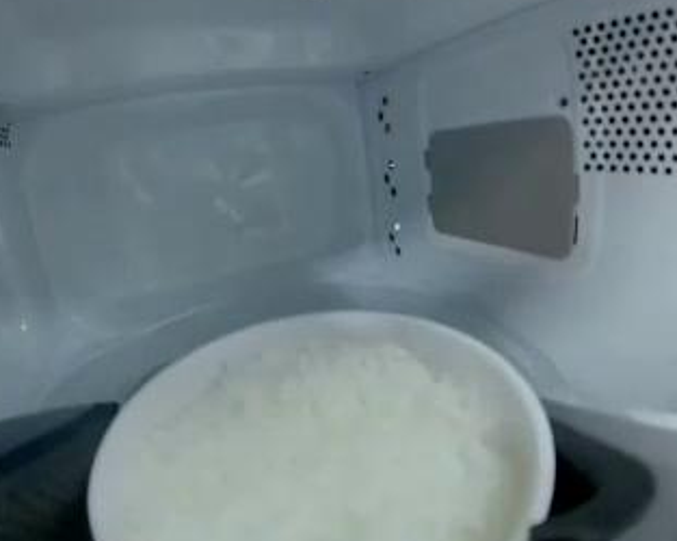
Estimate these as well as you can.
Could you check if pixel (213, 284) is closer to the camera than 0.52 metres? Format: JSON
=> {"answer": true}
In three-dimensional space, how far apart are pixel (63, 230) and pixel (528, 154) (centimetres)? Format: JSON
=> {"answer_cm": 29.1}
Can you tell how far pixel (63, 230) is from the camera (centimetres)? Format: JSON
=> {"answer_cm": 17.8}
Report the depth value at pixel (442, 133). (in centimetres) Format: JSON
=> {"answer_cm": 20.4}
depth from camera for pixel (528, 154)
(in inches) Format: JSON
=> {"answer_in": 6.0}
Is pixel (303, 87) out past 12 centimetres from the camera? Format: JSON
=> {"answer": true}
